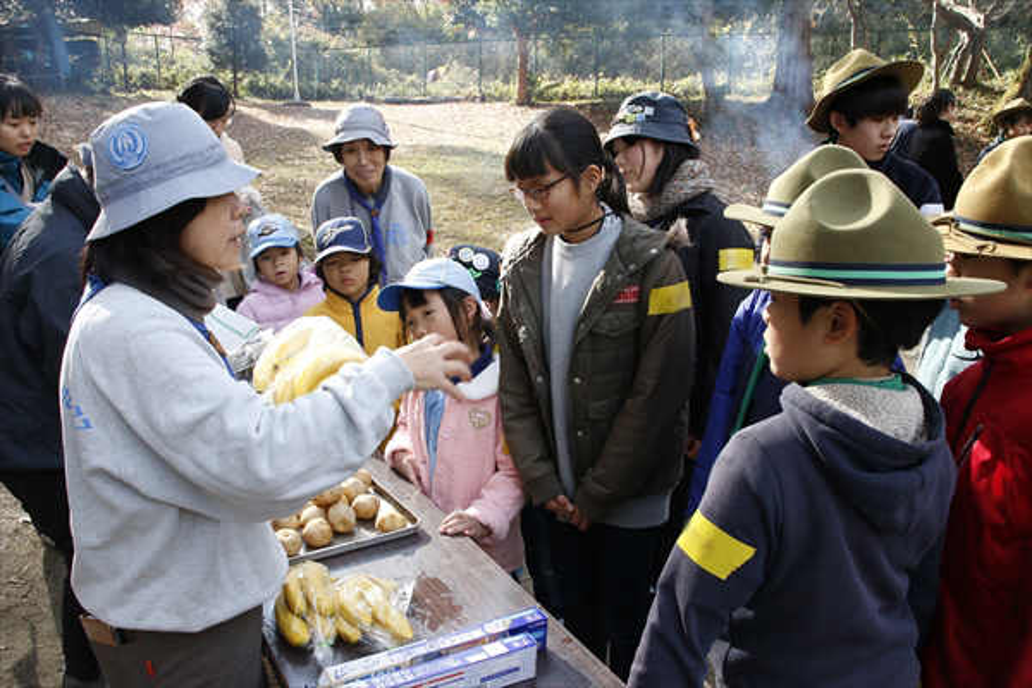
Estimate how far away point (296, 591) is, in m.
1.779
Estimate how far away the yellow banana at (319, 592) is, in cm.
181.4
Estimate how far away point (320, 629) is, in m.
1.716
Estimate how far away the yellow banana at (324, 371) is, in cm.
190.3
